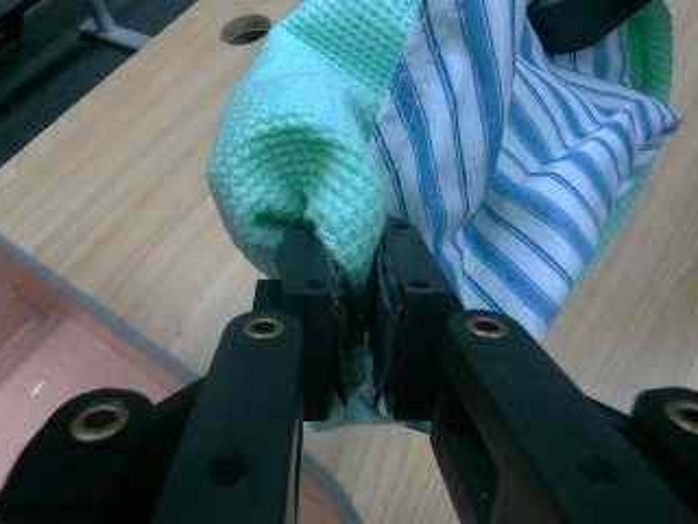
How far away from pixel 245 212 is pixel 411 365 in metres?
0.045

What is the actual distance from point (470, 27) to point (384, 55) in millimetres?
19

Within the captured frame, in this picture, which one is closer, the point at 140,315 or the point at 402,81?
the point at 402,81

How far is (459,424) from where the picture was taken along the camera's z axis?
7.6 cm

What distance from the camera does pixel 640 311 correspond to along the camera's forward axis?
263 mm

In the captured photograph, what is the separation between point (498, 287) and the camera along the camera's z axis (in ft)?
0.369

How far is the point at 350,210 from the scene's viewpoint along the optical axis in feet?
0.298

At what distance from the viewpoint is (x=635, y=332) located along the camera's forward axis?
257 millimetres

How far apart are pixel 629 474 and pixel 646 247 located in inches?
10.83

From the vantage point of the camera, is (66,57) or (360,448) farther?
(66,57)

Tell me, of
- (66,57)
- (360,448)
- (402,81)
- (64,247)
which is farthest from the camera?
(66,57)

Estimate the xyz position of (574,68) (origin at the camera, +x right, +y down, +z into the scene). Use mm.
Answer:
(67, -57, 146)

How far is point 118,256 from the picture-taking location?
317 millimetres

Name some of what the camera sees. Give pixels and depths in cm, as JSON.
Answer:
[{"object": "striped cloth", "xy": [515, 164], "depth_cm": 13.6}, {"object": "green waffle cloth", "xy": [308, 140], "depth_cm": 9.1}]

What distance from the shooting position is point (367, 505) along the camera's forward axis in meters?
0.225

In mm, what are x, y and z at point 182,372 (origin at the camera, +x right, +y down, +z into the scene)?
(-63, 41, 173)

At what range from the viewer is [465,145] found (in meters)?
0.106

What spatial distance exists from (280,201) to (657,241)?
26.7cm
